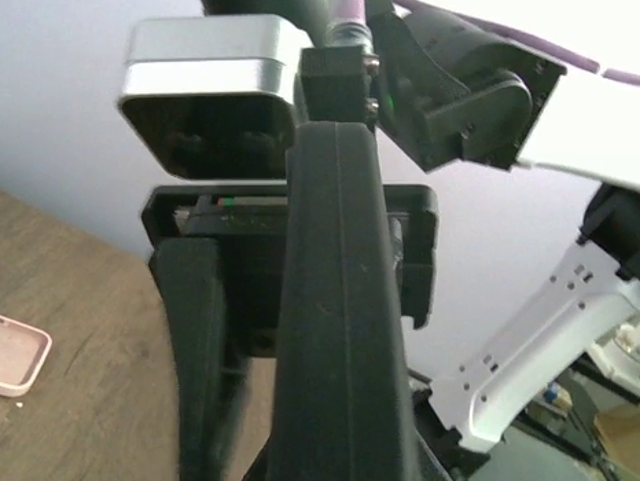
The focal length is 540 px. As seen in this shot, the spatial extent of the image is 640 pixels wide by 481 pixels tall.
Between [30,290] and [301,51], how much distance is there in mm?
520

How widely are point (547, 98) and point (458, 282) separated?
54.3 cm

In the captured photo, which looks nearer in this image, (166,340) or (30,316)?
(30,316)

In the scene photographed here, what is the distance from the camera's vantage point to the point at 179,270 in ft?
0.535

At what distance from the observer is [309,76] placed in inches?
4.85

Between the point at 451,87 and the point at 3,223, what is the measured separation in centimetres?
56.4

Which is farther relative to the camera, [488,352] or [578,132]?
[488,352]

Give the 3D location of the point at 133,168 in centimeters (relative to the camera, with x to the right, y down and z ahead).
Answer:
(-24.3, -9.4, 71.5)

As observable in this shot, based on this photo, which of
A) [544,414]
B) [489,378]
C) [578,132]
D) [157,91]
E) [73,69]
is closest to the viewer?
[157,91]

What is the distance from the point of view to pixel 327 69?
0.408 ft

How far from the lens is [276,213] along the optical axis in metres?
0.174

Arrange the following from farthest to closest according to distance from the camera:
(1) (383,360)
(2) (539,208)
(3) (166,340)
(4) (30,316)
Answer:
(2) (539,208), (3) (166,340), (4) (30,316), (1) (383,360)

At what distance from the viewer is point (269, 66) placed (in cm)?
12.4

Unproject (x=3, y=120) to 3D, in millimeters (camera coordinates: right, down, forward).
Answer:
(-398, -151, 693)

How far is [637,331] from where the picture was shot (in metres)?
1.353

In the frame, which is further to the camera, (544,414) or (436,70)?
(544,414)

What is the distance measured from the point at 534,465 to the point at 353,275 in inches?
34.19

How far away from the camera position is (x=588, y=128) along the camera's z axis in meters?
0.289

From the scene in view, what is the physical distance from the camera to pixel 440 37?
0.256m

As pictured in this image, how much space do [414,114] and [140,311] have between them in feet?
1.534

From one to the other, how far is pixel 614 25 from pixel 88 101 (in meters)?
0.643

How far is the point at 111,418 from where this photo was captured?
0.473 m

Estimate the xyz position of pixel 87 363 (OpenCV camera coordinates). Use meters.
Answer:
(-0.219, 0.116, 0.510)
